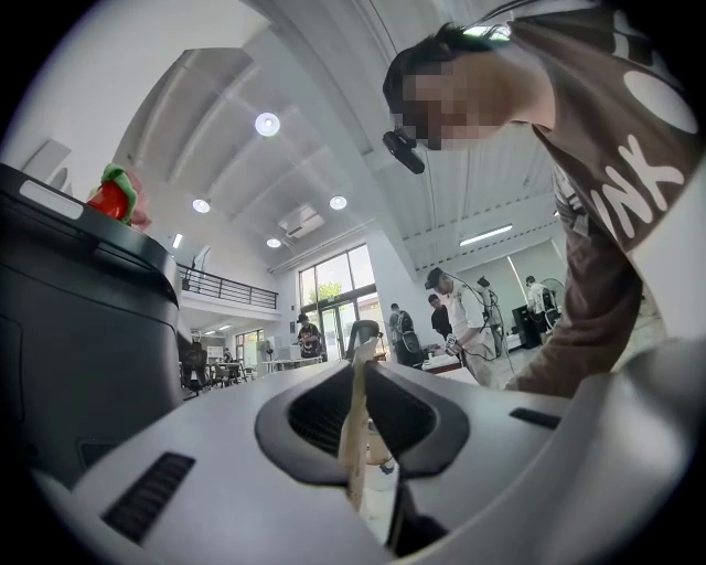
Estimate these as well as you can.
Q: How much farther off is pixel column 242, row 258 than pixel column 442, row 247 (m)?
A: Roughly 2.38 m.
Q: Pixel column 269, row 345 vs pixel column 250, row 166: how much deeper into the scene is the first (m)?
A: Roughly 2.04 m.
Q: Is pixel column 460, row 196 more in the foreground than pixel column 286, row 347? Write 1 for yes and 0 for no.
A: 1
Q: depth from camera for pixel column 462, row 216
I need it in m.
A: Roughly 2.65 m.
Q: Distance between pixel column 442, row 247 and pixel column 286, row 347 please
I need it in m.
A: Roughly 4.05 m.
